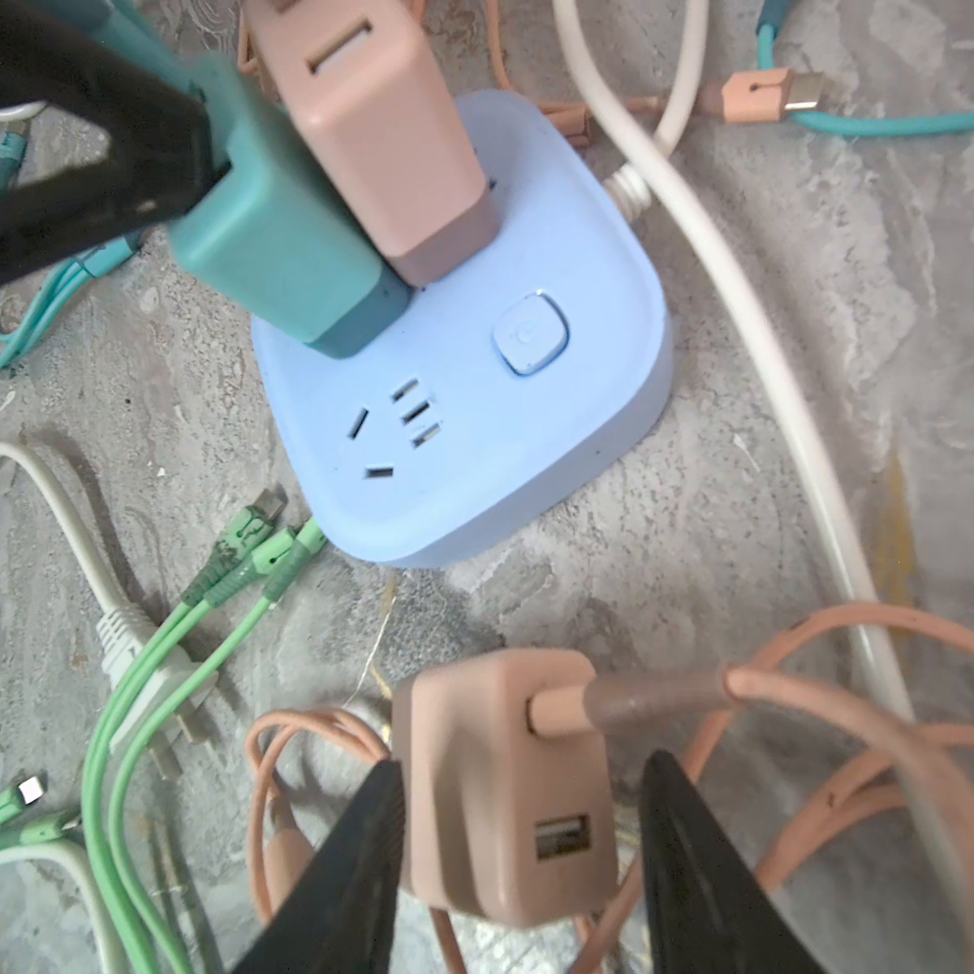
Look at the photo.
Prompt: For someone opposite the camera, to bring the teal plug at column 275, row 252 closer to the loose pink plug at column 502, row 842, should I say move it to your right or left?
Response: left

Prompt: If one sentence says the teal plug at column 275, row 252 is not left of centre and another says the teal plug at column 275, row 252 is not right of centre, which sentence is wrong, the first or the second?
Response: the first

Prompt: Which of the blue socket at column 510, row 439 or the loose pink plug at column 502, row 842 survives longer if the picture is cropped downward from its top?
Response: the loose pink plug

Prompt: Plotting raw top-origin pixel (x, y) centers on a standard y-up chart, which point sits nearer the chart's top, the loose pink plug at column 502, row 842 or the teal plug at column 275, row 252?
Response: the loose pink plug

